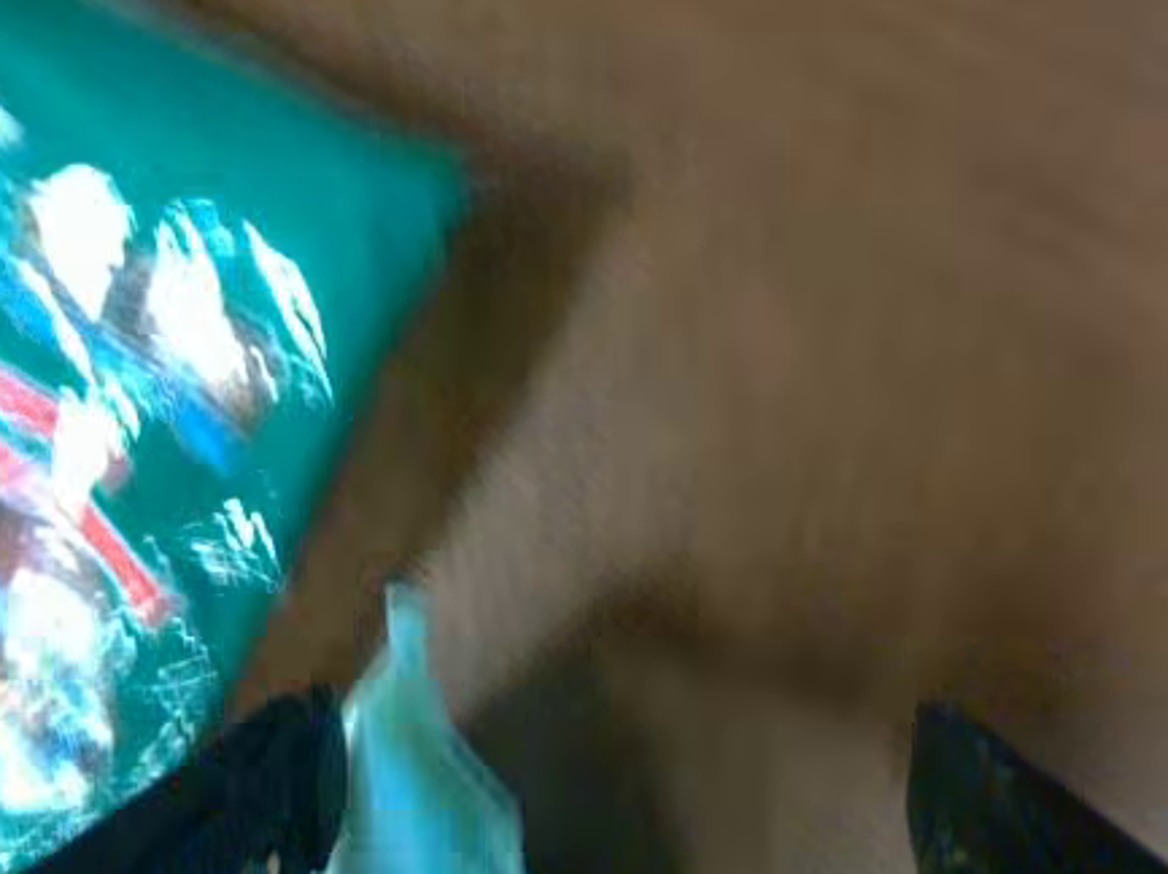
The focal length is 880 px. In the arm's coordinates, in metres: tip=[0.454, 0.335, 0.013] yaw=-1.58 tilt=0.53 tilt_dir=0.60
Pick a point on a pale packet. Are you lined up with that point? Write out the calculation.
Pale packet: pixel (435, 810)
Where the gripper would land: (652, 697)
Gap right in the image ≈ -0.018 m
Gap up in the image ≈ -0.007 m
Image right, in the arm's axes = (cos(yaw), sin(yaw)) = (cos(-1.58), sin(-1.58)) = (-0.009, -1.000)
Image up, in the arm's axes = (-sin(yaw), cos(yaw)) = (1.000, -0.009)
Move = gap right × image right + gap up × image up = -0.018 × (-0.009, -1.000) + (-0.007) × (1.000, -0.009) = (-0.007, 0.018) m
Goal = tip + move = (0.454, 0.335) + (-0.007, 0.018) = (0.447, 0.353) m
Length of the move = √((-0.007)² + 0.018²) = 0.019 m
Lined up (within 0.02 m)? 0.019 < 0.02, so yes
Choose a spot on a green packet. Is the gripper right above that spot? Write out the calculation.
Green packet: pixel (47, 405)
Where the gripper would land: (652, 697)
Gap right in the image ≈ -0.085 m
Gap up in the image ≈ 0.037 m
Image right, in the arm's axes = (cos(yaw), sin(yaw)) = (cos(-1.58), sin(-1.58)) = (-0.009, -1.000)
Image up, in the arm's axes = (-sin(yaw), cos(yaw)) = (1.000, -0.009)
Move = gap right × image right + gap up × image up = -0.085 × (-0.009, -1.000) + 0.037 × (1.000, -0.009) = (0.038, 0.085) m
Goal = tip + move = (0.454, 0.335) + (0.038, 0.085) = (0.492, 0.420) m
Length of the move = √(0.038² + 0.085²) = 0.093 m
Lined up (within 0.02 m)? 0.093 ≥ 0.02, so no
